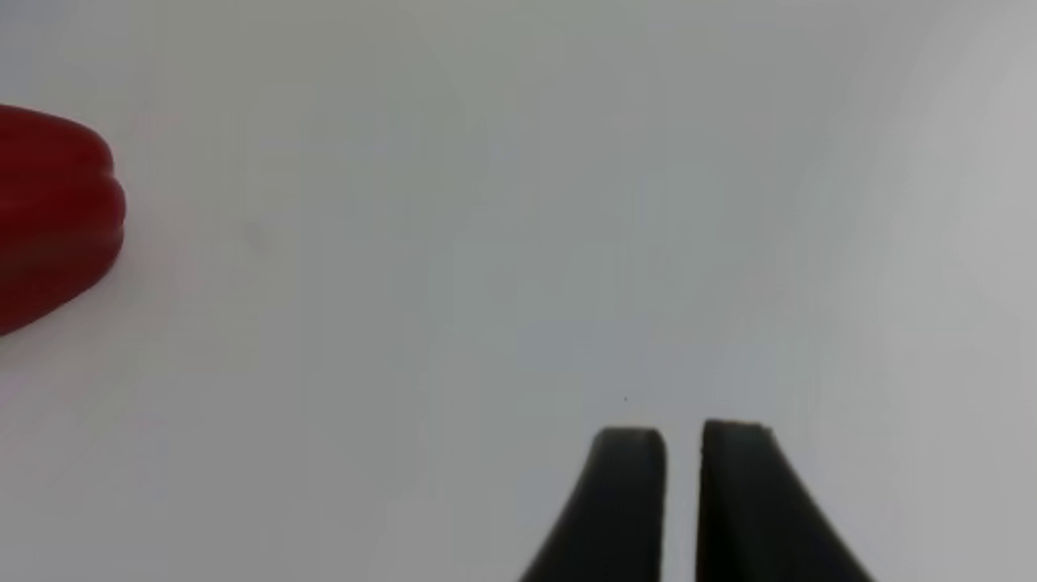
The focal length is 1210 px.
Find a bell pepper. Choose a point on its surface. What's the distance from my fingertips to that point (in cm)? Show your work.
Where the fingertips would meet: at (689, 530), depth ≈ 12.0 cm
Bell pepper: at (61, 195), depth ≈ 43.4 cm
Ahead = object depth - fingertip depth = 43.4 - 12.0 = 31.4 cm
Right of the fingertips ≈ -20.9 cm
Down from the fingertips ≈ -3.9 cm
Distance = sqrt(ahead^2 + right^2 + down^2) = sqrt(31.4^2 + (-20.9)^2 + (-3.9)^2) = 37.9 cm
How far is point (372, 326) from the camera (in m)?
0.452
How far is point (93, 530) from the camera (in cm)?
39.8
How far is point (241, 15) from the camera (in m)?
0.560
